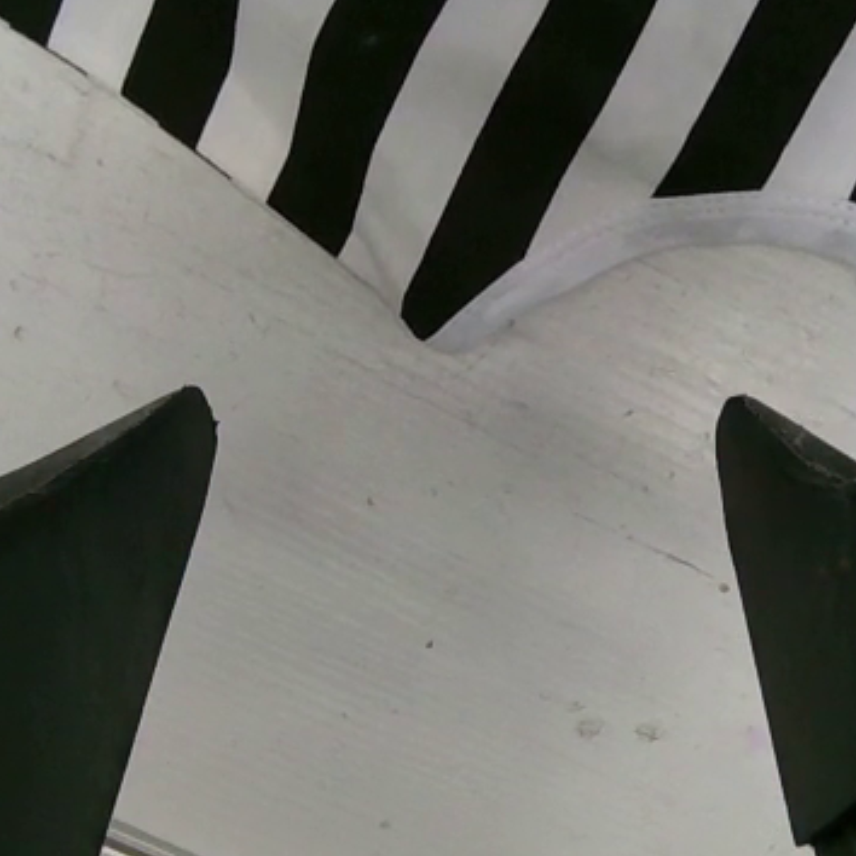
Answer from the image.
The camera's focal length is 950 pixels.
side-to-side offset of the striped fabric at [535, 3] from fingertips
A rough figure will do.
13 millimetres right
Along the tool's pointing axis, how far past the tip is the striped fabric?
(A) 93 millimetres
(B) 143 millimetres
A
